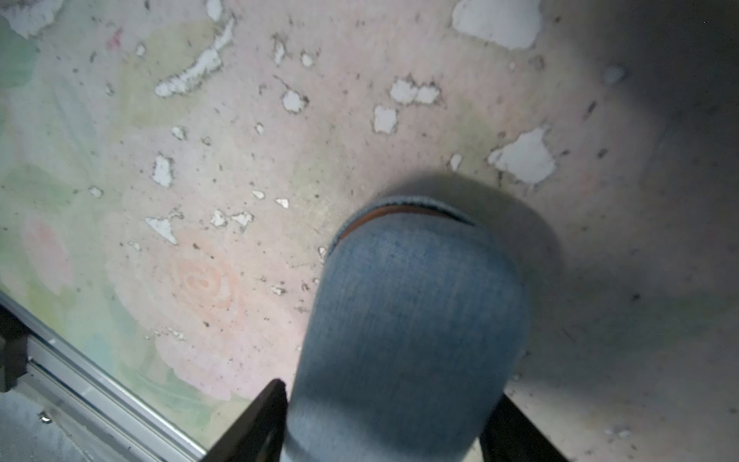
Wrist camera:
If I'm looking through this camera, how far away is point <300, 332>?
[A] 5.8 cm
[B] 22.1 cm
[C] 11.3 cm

C

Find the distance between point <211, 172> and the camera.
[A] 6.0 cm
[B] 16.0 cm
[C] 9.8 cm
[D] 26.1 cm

C

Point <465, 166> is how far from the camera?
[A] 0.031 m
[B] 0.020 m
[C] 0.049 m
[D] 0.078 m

D

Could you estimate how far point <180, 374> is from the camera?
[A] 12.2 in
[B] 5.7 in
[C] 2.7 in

B

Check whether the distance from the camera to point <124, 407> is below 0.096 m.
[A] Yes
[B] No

B

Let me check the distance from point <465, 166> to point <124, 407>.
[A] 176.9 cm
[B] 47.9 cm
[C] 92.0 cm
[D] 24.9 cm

D

